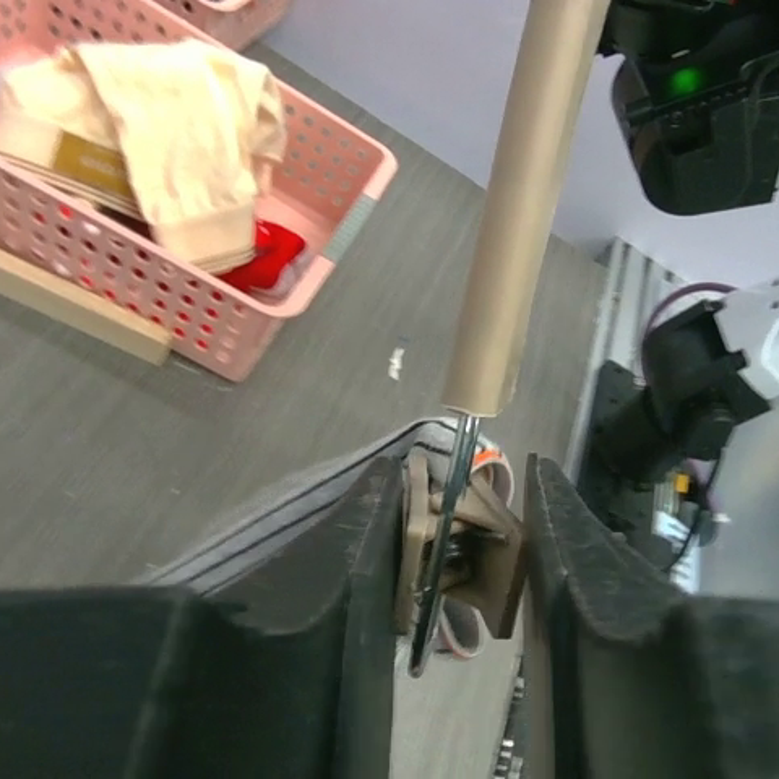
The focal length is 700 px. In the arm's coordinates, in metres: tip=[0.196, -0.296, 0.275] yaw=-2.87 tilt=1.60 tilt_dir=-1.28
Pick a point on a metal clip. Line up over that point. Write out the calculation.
Metal clip: pixel (482, 572)
Going straight down, the gripper lands at: (453, 477)
Error right in the picture ≈ 0.004 m
Error up in the picture ≈ -0.024 m
Picture right, in the arm's axes = (cos(yaw), sin(yaw)) = (cos(-2.87), sin(-2.87)) = (-0.963, -0.268)
Picture up, in the arm's axes = (-sin(yaw), cos(yaw)) = (0.268, -0.963)
Move = error right * picture right + error up * picture up = 0.004 * (-0.963, -0.268) + (-0.024) * (0.268, -0.963) = (-0.010, 0.022) m
New position = tip + move = (0.196, -0.296) + (-0.010, 0.022) = (0.186, -0.274) m
Distance to move = sqrt((-0.010)^2 + 0.022^2) = 0.024 m
Lined up to begin with (within 0.02 m)? 0.024 >= 0.02, so no
